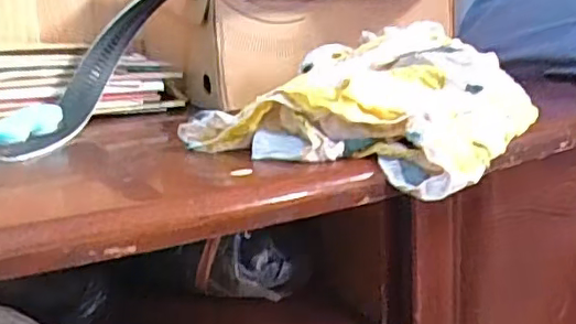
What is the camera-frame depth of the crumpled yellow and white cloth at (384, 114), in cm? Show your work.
Edges: (179, 136), (537, 109)
Physical size across the view ≈ 31.5 cm
Size in pixels = √((537 − 179)² + (136 − 109)²) = 359 px
Focal length ≈ 620 px
Distance from the camera = focal length × physical size ÷ size in pixels = 620 × 31.5 ÷ 359 = 54.4 cm
